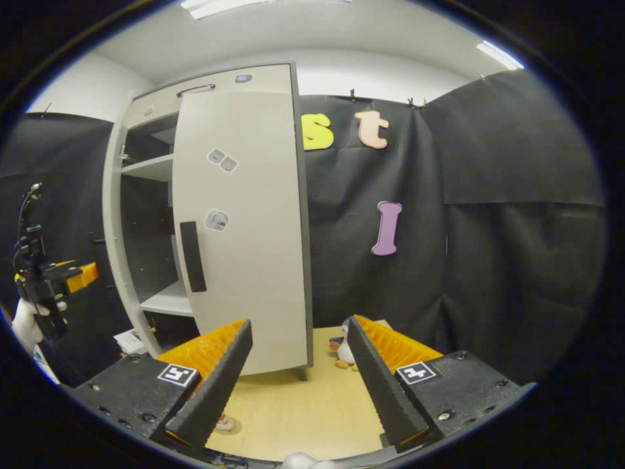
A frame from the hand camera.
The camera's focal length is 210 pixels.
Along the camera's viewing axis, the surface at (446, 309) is 100.3 cm out.
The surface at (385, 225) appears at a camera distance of 99.9 cm.
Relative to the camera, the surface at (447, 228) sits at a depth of 99.7 cm.
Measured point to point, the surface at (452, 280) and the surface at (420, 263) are 24.8 cm apart.
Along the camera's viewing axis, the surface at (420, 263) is 102.9 cm out.
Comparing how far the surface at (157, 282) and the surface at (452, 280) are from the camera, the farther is the surface at (452, 280).
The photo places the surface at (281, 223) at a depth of 40.8 cm.
